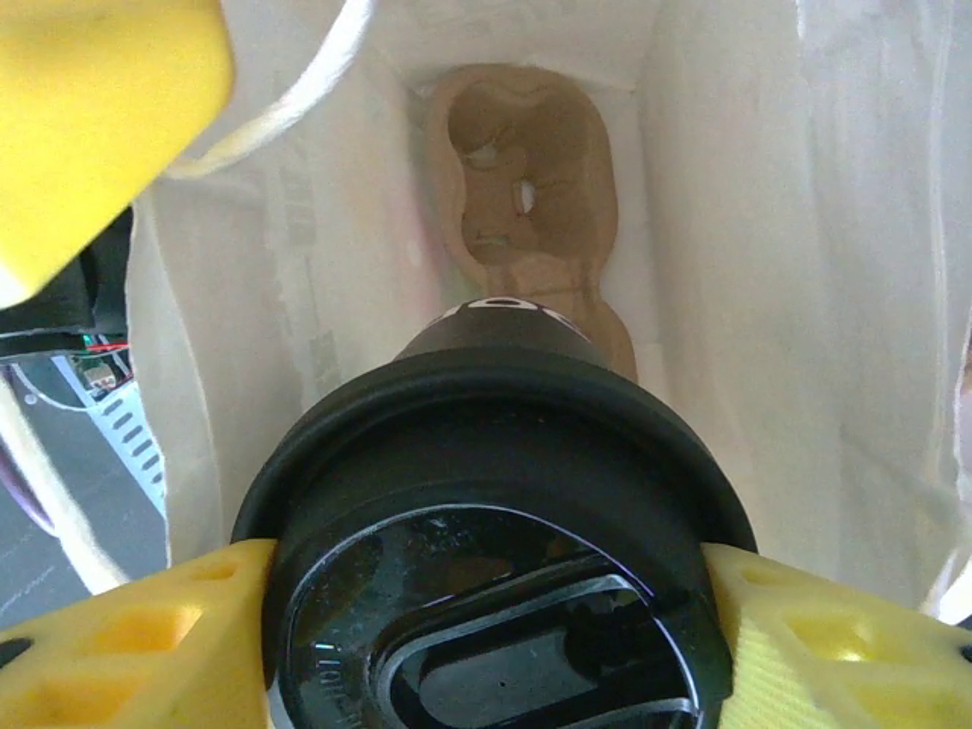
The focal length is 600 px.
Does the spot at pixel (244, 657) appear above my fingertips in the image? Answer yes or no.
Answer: No.
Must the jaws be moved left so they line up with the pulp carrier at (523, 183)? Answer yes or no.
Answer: No.
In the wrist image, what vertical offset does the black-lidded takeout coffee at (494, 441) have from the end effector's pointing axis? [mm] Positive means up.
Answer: +27
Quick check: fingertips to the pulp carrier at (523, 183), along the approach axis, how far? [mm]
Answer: 256
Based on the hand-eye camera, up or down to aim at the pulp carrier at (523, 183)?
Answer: up
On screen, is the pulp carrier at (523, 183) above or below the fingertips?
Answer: Above.
